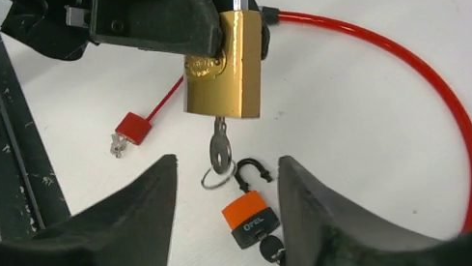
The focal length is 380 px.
Relative to the orange padlock at (247, 218), does the brass padlock at (226, 66) belong to the background or the foreground of the shot?
Options: the foreground | the background
=> the foreground
Suppose a haze effect is added that grows stronger toward the top of the picture; which of the key at (221, 145) or the orange padlock at (247, 218) looks hazier?
Options: the key | the orange padlock
=> the key
For an observer way out past the key at (221, 145) and the orange padlock at (247, 218), facing the camera, which would be the foreground object, the orange padlock at (247, 218) or the key at (221, 145)?
Options: the orange padlock | the key
=> the orange padlock
Calling sorted(objects, key=lambda o: o.y) on pixel coordinates with y pointing down, which is last, the orange padlock at (247, 218) or the key at (221, 145)?
Options: the orange padlock | the key
=> the orange padlock
